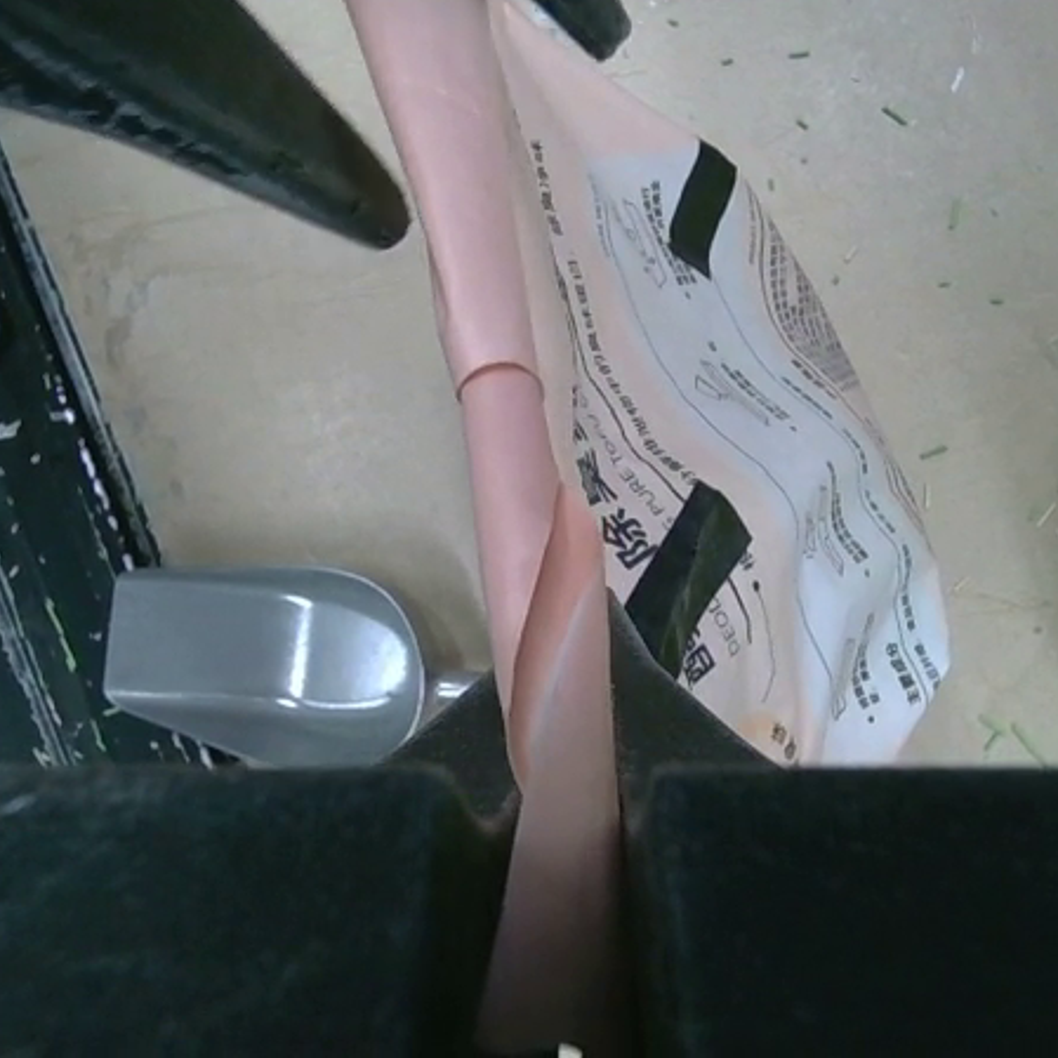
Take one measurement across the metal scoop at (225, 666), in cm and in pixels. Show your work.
True size ≈ 12.7 cm
Opposite edges: (107, 666), (422, 666)
Size in the image = 422 − 107 = 315 px
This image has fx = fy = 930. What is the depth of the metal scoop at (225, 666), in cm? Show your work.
Depth = focal length × true size ÷ size in the image = 930 × 12.7 ÷ 315 = 37.5 cm
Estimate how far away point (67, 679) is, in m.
0.402
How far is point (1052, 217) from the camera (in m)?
0.346
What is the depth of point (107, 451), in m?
0.405
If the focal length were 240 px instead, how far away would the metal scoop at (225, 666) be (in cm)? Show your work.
Depth = focal length × true size ÷ size in the image = 240 × 12.7 ÷ 315 = 9.7 cm
